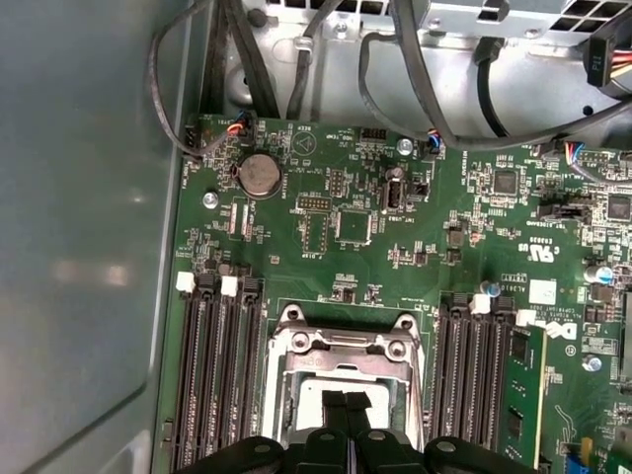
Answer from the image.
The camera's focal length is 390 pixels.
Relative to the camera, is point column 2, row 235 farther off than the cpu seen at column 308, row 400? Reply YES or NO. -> NO
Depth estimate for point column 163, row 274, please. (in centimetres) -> 18.8 cm.
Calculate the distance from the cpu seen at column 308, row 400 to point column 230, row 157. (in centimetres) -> They're about 12.4 cm apart.
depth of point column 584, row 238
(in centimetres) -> It's about 19.3 cm away.
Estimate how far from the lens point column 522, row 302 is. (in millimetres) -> I'd estimate 192 mm.
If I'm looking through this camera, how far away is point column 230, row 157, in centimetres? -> Somewhere near 19.7 cm.
